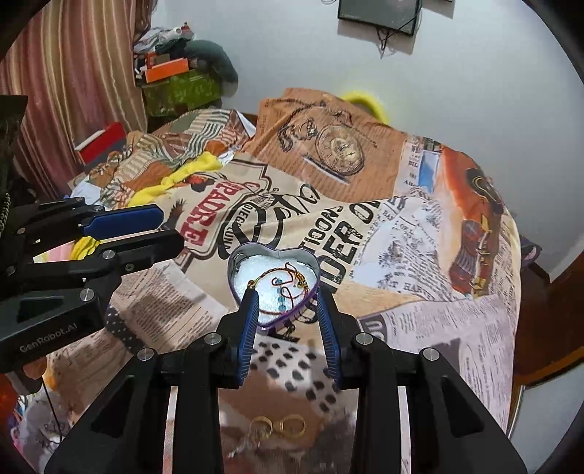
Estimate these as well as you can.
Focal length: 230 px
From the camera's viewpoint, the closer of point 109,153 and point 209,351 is point 209,351.
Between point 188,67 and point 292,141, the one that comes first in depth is point 292,141.
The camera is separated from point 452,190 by 448 millimetres.
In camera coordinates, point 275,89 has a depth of 1245 millimetres.
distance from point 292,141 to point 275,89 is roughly 1105 millimetres
